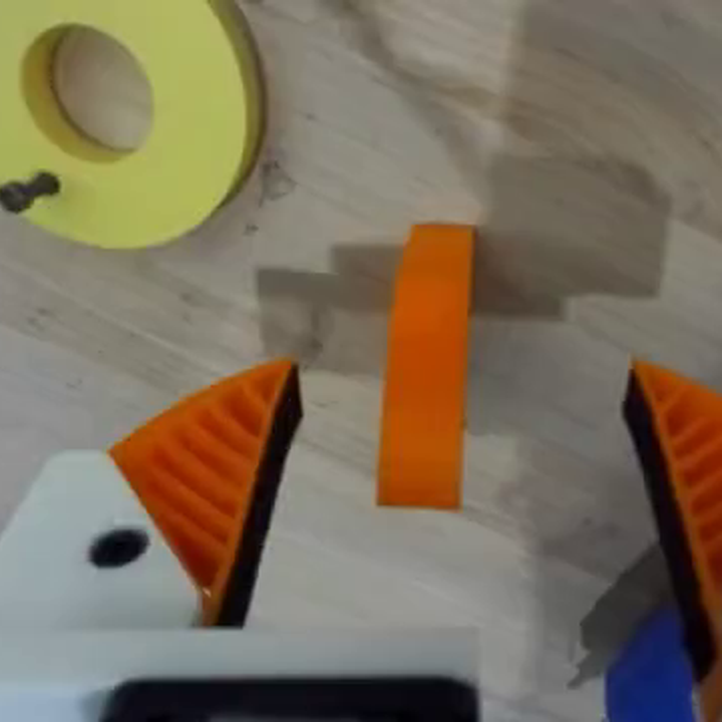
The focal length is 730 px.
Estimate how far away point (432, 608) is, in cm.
31.1
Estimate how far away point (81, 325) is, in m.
0.26
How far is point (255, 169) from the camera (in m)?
0.23
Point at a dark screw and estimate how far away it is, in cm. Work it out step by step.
Location: (23, 195)
Edge pixels: (1, 203), (55, 176)
Apparent size = sqrt((55 - 1)^2 + (203 - 176)^2) = 60 px
True size: about 1.6 cm
Depth = focal length * true size / apparent size = 730 * 1.6 / 60 = 19.5 cm
